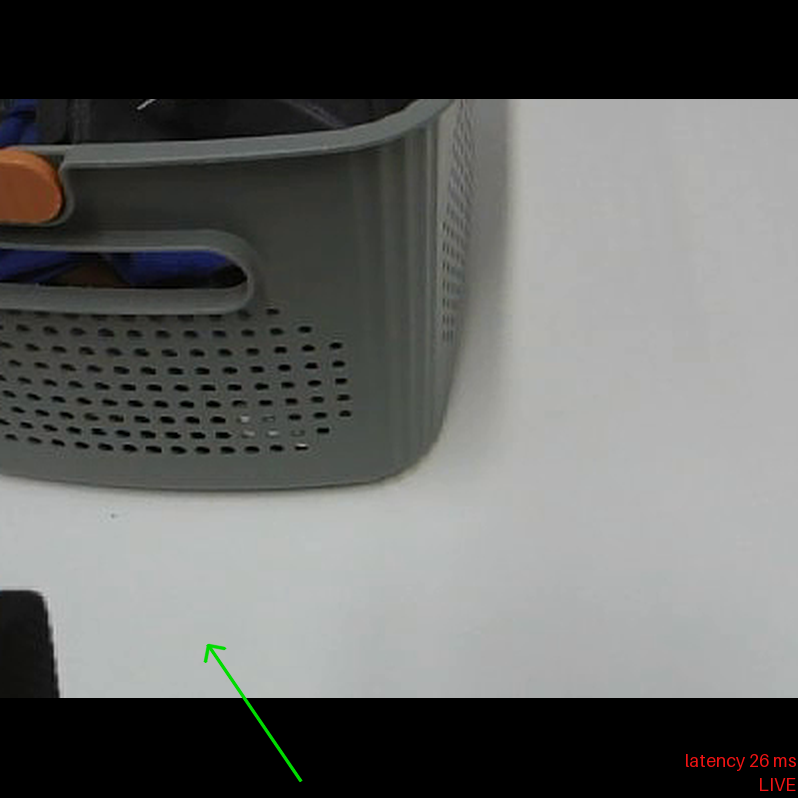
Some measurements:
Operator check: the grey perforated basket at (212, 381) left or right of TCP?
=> left
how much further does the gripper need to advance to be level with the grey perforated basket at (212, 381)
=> 10.2 inches
